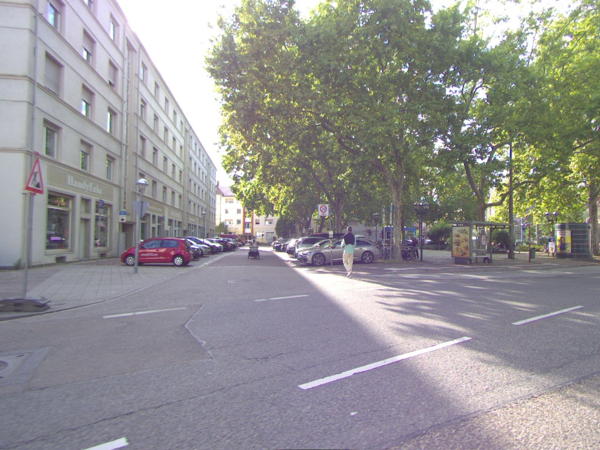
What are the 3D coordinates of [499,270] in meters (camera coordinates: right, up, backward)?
(9.24, -2.03, -16.65)

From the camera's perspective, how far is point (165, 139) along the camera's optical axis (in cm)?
4029

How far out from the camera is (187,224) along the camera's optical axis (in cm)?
5442

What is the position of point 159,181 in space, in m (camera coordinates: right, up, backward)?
(-14.09, 4.17, -37.85)

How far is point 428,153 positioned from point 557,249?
1265cm

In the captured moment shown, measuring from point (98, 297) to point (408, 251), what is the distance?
19977 millimetres

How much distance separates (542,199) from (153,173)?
40.6 metres

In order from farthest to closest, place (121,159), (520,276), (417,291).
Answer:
(121,159), (520,276), (417,291)

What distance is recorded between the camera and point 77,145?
21.3 metres

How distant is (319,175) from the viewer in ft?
150

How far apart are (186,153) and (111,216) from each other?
91.4ft

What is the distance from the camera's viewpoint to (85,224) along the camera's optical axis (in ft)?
72.9

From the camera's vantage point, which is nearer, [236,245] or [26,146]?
[26,146]

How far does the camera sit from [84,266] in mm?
16454

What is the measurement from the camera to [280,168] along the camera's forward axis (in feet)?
130

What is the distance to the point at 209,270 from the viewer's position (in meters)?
15.2

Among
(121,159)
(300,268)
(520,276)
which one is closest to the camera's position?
(520,276)

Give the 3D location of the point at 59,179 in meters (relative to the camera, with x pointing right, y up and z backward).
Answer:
(-12.02, 2.16, -19.04)

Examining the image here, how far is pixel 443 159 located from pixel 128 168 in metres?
23.1

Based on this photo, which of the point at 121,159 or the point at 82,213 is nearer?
the point at 82,213

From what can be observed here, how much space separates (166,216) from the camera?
133 feet

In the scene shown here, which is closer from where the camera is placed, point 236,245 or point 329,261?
point 329,261

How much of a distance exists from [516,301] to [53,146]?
68.8 feet
